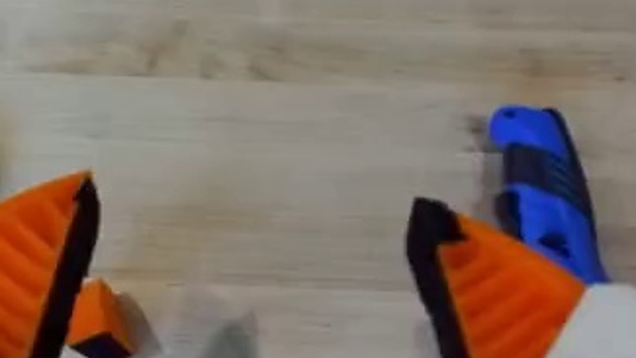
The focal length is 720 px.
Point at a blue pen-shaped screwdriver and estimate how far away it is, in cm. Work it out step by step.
Location: (546, 198)
Opposite edges: (496, 206), (586, 187)
Span in pixels = √((586 - 496)² + (206 - 187)²) = 92 px
True span ≈ 5.0 cm
Distance from the camera = focal length × true span / span in pixels = 720 × 5.0 / 92 = 39.1 cm
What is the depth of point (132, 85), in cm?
47.4
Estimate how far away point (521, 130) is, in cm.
42.0
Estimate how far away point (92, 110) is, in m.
0.467
